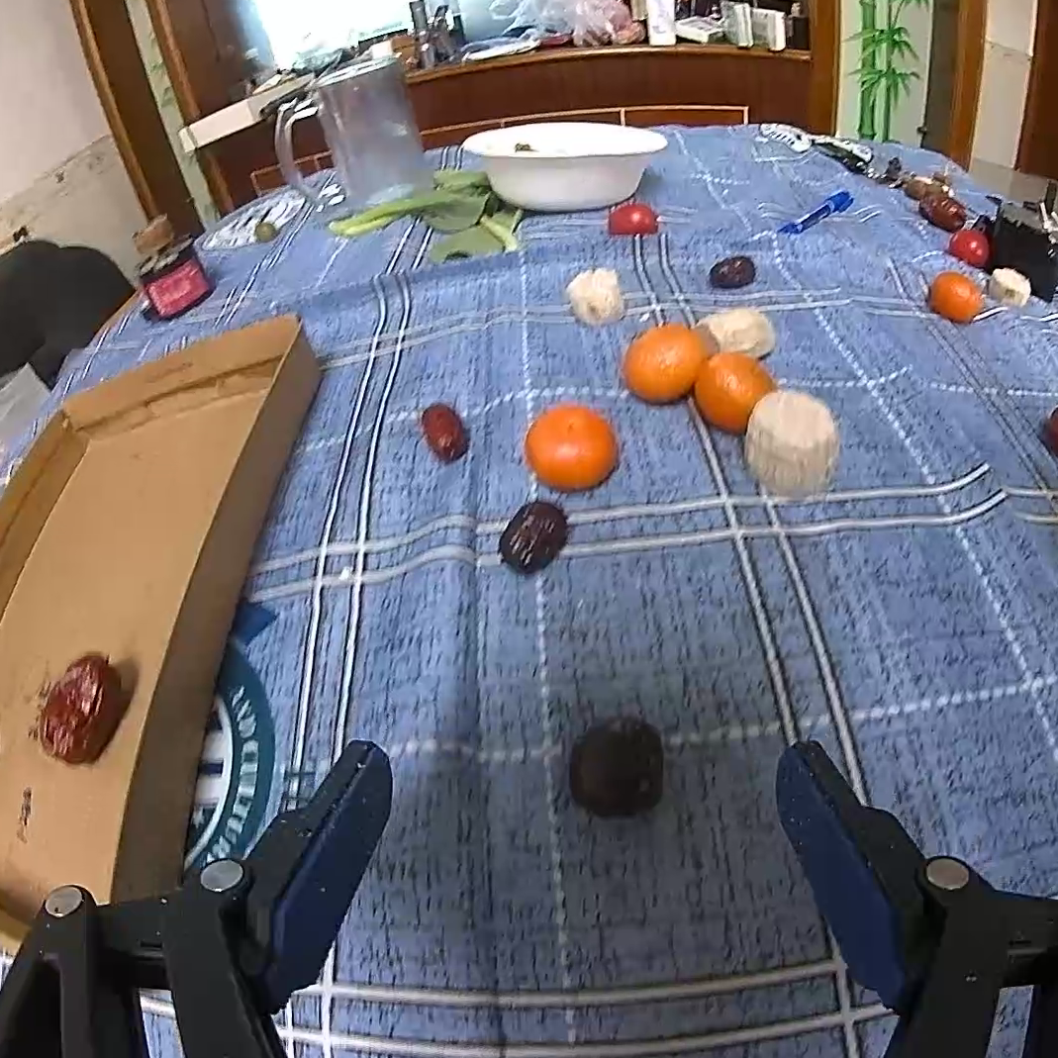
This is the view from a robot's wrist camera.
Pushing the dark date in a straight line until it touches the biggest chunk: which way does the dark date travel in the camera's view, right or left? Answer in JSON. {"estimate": "right"}
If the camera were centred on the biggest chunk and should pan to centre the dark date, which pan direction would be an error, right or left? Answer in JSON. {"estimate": "right"}
